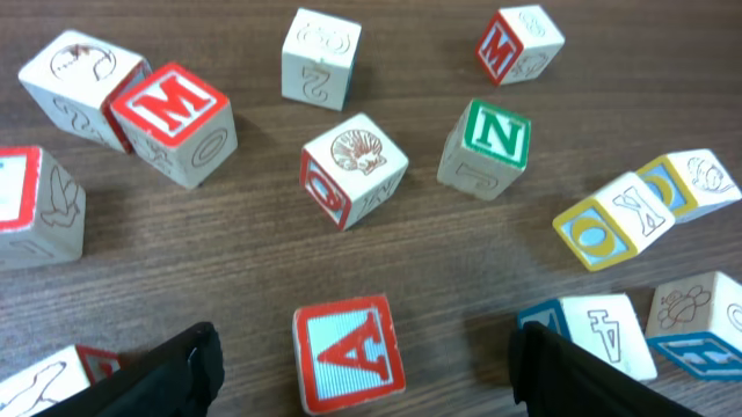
Q: Should the operator aim the camera further left or right to frame the red-lettered cube at (x=174, y=111) in the middle?
A: left
Q: Suppose the red-lettered cube at (x=174, y=111) was accidentally set down in the yellow-sided cube at (x=615, y=224)'s spot. To return it, should it go left or right in this view?
A: left
